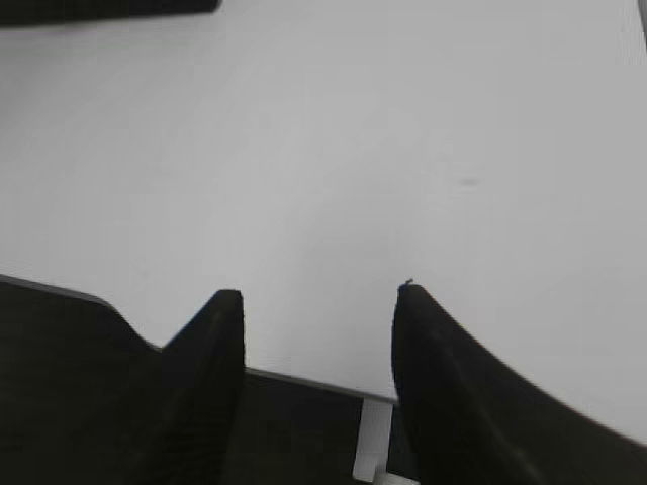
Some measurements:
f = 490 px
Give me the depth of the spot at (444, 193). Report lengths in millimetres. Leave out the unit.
385
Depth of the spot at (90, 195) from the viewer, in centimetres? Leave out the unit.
35.7
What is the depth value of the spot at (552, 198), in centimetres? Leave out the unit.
39.2
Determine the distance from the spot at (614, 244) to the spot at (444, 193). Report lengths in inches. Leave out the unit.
5.2
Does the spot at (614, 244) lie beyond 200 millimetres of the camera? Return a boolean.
true
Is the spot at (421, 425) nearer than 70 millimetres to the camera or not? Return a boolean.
false
